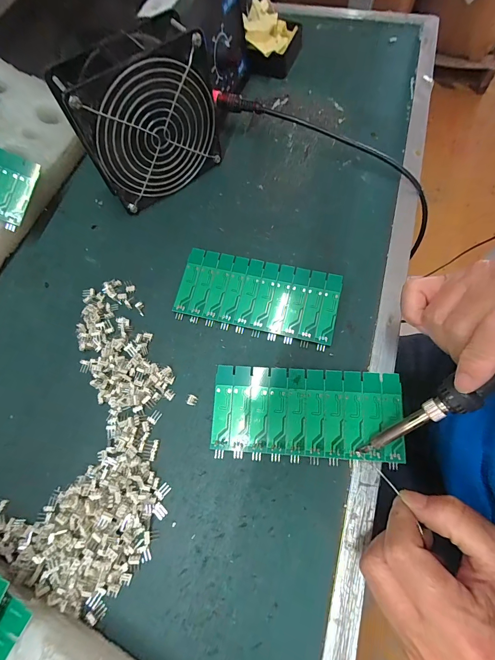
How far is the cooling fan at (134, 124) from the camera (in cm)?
28.7
